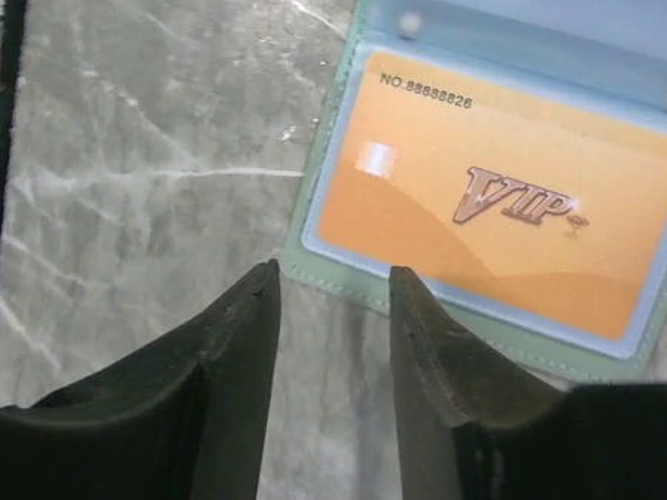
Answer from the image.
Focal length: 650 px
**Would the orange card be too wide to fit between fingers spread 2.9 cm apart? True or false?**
True.

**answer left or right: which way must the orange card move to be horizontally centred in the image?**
Left.

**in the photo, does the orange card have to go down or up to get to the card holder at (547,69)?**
Up.

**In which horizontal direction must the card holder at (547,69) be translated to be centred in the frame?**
Left.

